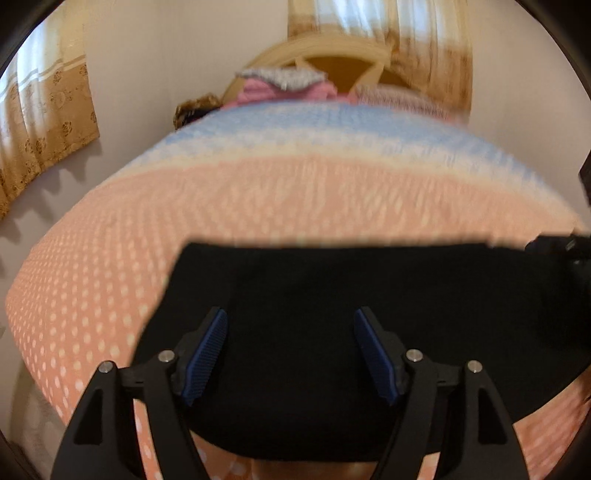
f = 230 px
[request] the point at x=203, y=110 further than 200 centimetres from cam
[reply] No.
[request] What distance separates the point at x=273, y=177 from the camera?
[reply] Close to 29.9 centimetres.
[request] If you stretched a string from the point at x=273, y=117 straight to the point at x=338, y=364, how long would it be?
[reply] ~76.3 centimetres
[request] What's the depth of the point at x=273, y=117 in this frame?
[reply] Looks like 66.1 centimetres.
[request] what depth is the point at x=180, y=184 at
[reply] The camera is 30.8 centimetres from the point at x=180, y=184.
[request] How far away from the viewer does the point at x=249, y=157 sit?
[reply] Roughly 36.3 centimetres.
